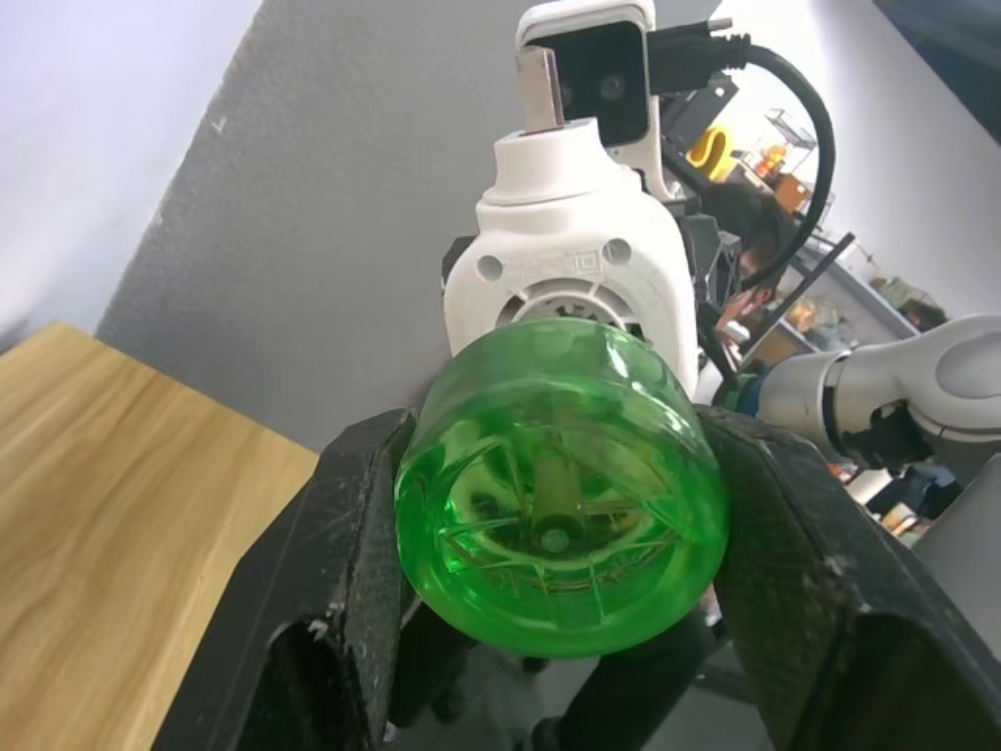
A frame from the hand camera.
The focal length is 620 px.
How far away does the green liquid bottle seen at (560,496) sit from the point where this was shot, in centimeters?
approximately 8.3 cm
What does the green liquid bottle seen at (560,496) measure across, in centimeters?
approximately 4.3 cm
